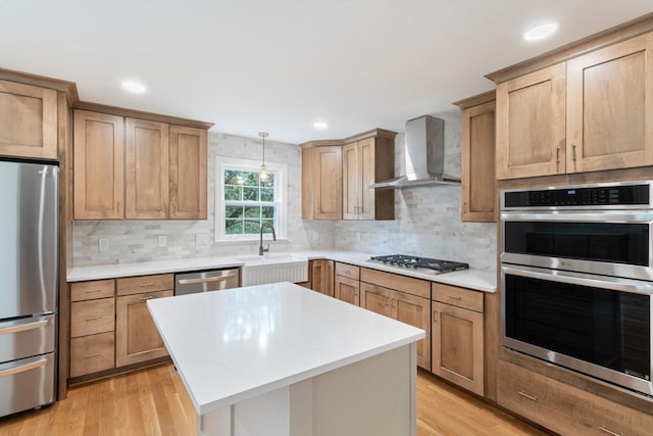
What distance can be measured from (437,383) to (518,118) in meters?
2.24

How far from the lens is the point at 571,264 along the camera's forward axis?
1.99m

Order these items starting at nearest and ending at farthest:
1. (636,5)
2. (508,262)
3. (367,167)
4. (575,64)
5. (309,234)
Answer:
(636,5), (575,64), (508,262), (367,167), (309,234)

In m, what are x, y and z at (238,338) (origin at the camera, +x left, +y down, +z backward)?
(0.36, 0.49, -1.35)

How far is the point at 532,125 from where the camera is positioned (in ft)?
7.09

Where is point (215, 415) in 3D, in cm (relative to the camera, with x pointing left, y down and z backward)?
(53, 94, -157)

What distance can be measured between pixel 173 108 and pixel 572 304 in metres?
3.55

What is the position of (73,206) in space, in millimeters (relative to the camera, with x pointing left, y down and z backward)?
(2301, -102, -3002)

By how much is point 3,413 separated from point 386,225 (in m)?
3.78

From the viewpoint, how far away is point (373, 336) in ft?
4.53

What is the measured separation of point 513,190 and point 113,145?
3.49 meters

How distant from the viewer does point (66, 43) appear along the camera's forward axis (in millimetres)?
1965

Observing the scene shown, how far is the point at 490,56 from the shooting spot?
2104 millimetres

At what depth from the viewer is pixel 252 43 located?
6.40 ft

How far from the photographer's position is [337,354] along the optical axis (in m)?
1.20

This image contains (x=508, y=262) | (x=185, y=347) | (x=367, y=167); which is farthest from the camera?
(x=367, y=167)

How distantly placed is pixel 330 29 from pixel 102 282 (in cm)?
275

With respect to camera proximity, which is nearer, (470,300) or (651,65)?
(651,65)

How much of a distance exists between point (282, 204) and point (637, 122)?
3.65 meters

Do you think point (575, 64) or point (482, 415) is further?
point (482, 415)

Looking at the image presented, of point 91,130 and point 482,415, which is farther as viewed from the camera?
point 91,130

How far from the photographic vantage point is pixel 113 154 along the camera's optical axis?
318cm

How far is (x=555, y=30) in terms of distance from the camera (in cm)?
179
